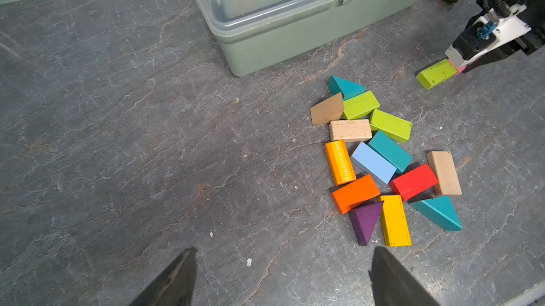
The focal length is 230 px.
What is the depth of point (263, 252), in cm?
29.2
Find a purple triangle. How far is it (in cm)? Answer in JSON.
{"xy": [365, 215], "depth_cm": 28.5}
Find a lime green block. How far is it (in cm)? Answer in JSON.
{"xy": [397, 128], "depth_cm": 34.7}
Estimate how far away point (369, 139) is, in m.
0.35
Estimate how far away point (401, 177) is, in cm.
31.9
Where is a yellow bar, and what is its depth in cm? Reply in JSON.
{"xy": [336, 147], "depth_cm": 33.2}
